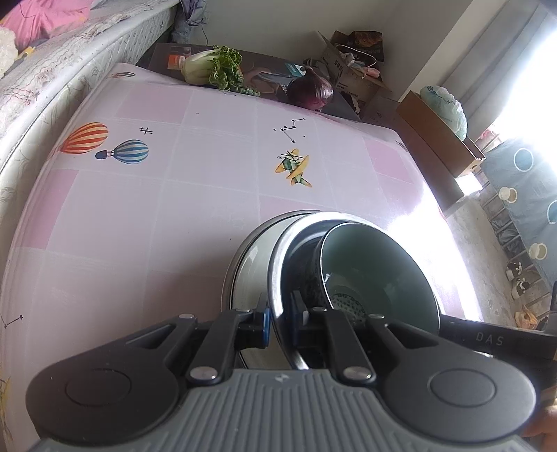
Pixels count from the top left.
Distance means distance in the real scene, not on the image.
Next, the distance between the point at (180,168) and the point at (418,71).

150.0 centimetres.

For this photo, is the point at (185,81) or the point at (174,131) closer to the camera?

The point at (174,131).

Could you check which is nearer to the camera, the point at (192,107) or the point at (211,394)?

The point at (211,394).

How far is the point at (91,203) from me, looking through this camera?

20.0 centimetres.

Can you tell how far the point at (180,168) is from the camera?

26.1 centimetres.

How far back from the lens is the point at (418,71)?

110.4 centimetres.

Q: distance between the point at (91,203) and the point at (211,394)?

23.4 centimetres.

